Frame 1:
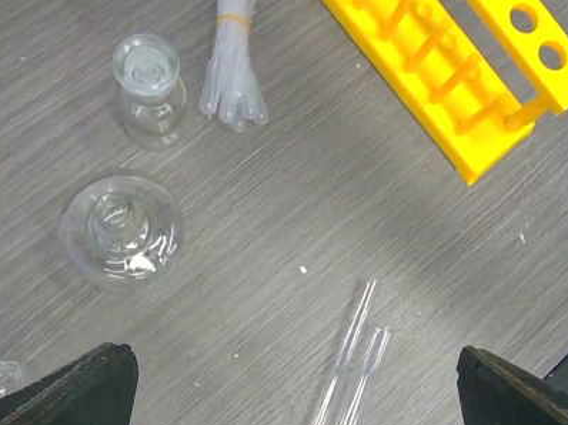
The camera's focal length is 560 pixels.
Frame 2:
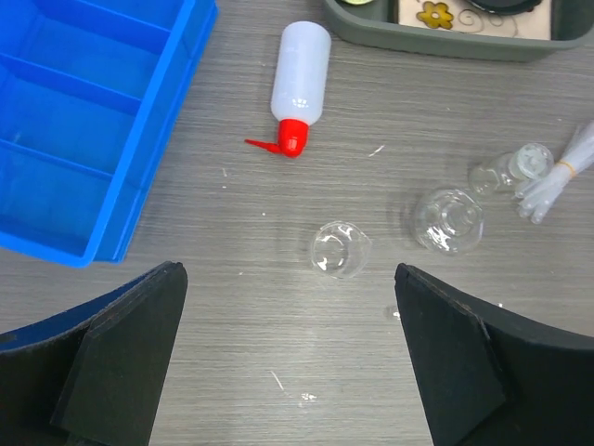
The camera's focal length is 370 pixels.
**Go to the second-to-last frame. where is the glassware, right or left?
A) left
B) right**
A)

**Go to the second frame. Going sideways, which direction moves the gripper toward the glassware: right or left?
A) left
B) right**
B)

